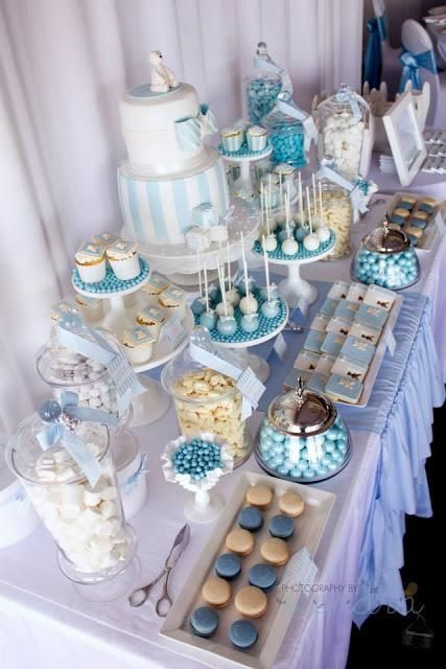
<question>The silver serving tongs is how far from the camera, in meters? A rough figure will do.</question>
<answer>1.5</answer>
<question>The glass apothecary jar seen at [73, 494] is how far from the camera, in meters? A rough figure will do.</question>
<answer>1.4</answer>
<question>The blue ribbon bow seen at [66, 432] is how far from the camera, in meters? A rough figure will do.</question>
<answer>1.4</answer>
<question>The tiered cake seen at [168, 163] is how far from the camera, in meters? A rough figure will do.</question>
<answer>1.8</answer>
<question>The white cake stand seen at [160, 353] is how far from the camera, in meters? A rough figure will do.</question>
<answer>1.7</answer>
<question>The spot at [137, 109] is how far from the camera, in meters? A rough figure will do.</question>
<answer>1.8</answer>
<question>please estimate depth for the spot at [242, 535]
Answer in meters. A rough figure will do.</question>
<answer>1.5</answer>
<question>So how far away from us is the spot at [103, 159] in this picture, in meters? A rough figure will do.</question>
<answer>2.0</answer>
